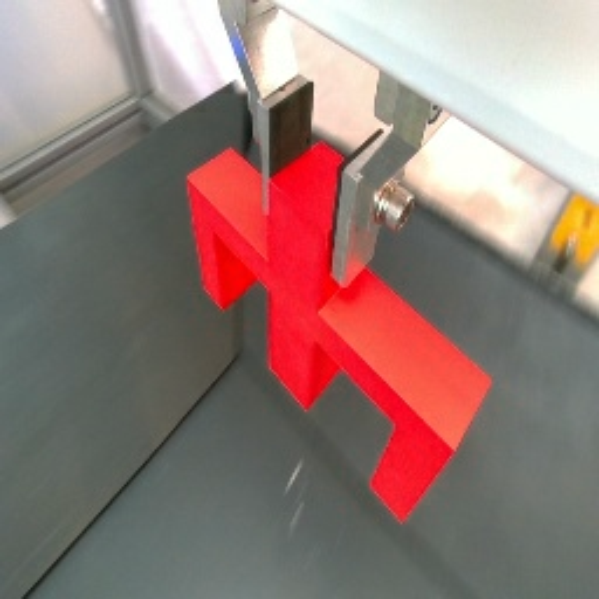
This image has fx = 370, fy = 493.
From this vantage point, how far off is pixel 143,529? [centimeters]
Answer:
Approx. 34.9 cm.
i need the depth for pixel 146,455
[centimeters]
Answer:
Approx. 37.4 cm.
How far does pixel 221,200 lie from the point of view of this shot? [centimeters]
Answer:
Approx. 18.7 cm.
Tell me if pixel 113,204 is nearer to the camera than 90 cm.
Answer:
Yes.
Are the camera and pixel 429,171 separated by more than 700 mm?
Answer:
No.
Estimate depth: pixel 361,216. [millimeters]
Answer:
Approx. 117 mm.
